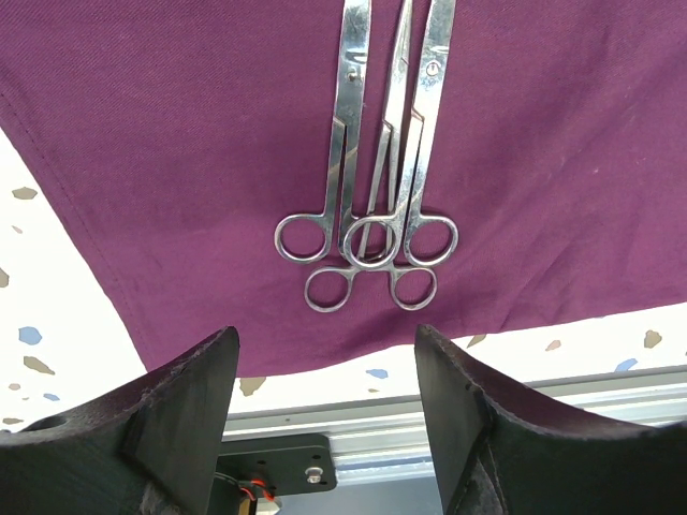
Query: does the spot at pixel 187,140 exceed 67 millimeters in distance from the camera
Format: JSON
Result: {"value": true}
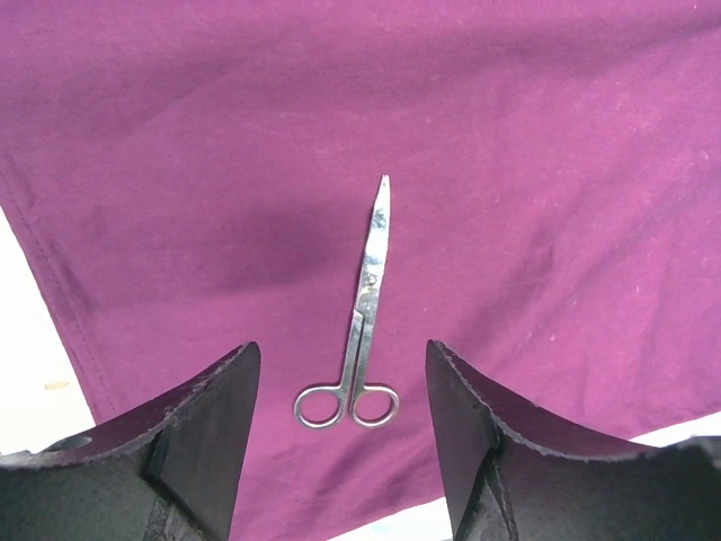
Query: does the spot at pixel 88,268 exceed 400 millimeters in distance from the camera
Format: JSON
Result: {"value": false}
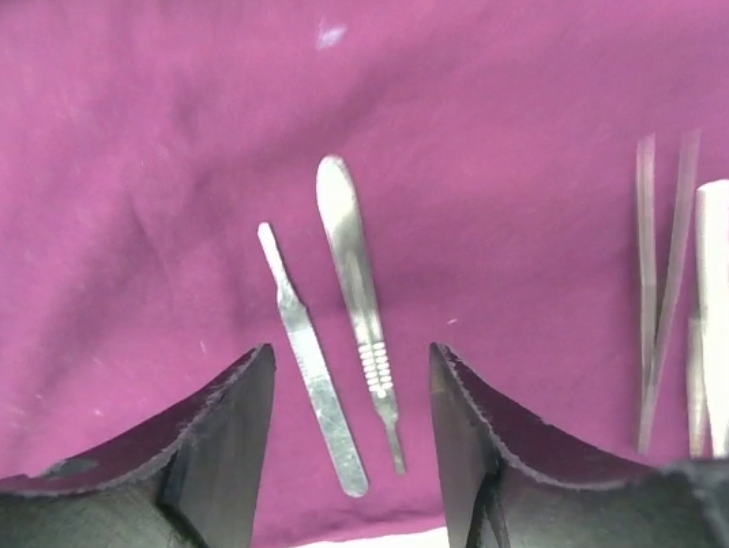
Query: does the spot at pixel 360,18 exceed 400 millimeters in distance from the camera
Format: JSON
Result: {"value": false}
